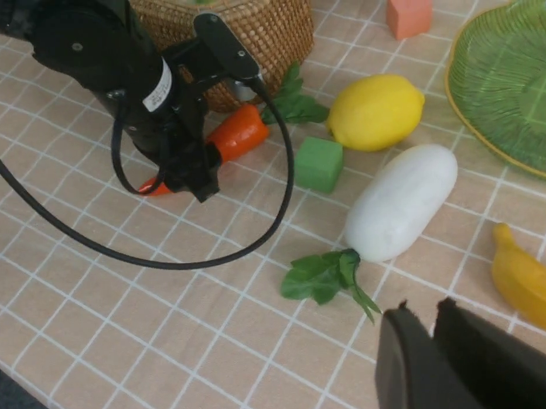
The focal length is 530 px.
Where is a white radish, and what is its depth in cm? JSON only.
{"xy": [396, 206], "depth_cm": 41.8}
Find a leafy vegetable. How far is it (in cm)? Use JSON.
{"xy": [320, 275], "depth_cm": 44.0}
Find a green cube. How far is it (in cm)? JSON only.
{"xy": [318, 161], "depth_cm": 47.4}
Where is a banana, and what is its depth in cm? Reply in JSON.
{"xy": [542, 296], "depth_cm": 37.6}
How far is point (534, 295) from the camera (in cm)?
37.9
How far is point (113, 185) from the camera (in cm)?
55.5
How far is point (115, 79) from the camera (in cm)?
33.7
